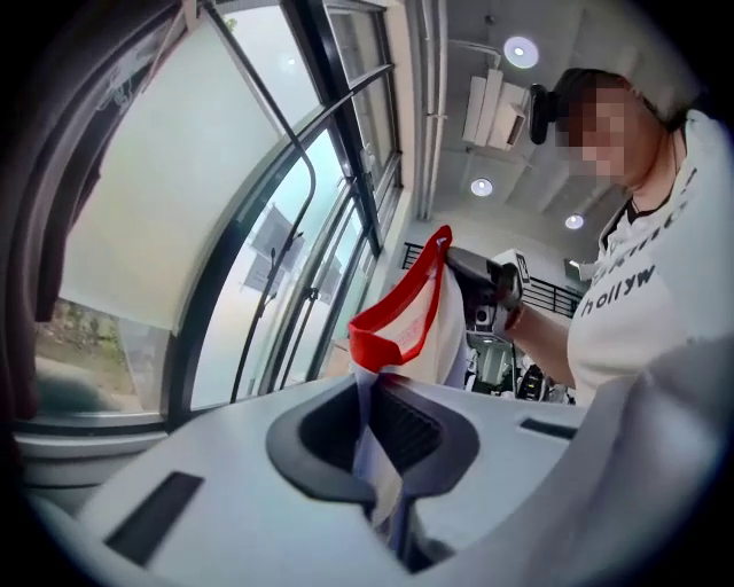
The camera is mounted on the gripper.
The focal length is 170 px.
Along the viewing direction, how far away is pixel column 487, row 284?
21.9 cm

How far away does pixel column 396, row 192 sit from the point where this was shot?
371.9 cm

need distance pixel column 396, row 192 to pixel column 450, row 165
193.6 cm

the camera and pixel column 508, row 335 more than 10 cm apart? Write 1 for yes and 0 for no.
1

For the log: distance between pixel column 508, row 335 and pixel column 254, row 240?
116.6 cm

